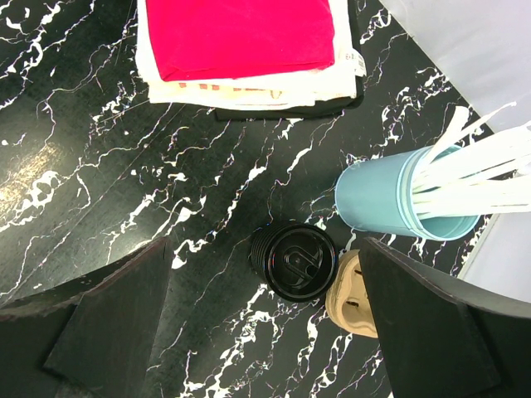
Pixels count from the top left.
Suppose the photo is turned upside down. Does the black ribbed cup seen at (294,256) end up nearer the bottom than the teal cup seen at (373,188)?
no
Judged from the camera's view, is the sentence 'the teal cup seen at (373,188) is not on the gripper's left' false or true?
true
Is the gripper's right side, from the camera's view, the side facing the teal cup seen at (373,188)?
yes
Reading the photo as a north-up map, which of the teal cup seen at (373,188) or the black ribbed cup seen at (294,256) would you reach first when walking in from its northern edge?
the teal cup
